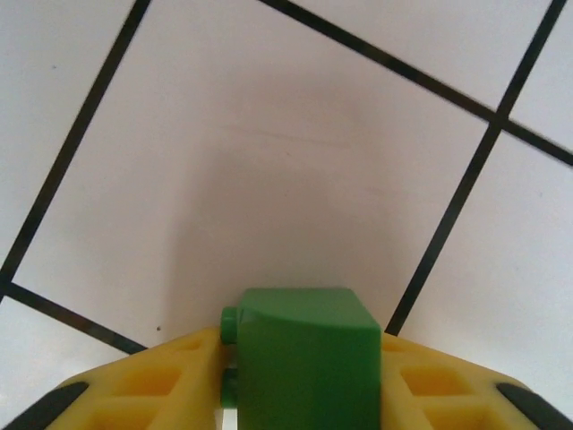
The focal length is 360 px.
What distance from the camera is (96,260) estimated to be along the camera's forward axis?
9.4 centimetres

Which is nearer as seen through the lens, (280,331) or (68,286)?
(280,331)

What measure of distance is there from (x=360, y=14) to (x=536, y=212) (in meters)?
0.072

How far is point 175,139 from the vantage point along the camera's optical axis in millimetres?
94

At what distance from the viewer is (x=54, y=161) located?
93 mm

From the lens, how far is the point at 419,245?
9.6 cm

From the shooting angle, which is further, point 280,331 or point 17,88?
point 17,88

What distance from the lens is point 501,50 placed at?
0.095 metres

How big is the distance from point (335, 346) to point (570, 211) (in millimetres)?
79

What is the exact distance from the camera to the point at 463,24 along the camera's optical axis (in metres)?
0.095

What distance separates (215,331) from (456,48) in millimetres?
98

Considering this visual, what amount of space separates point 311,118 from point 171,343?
66 mm

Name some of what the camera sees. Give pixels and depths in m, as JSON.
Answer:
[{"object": "white table", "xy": [269, 152], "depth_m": 0.094}, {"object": "green brick", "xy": [304, 358], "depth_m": 0.070}]

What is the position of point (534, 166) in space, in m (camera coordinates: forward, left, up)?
(0.096, -0.069, 0.014)

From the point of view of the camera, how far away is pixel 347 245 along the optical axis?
9.6 centimetres

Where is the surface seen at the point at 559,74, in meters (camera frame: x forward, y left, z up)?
(0.096, -0.075, 0.039)

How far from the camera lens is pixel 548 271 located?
3.83 inches
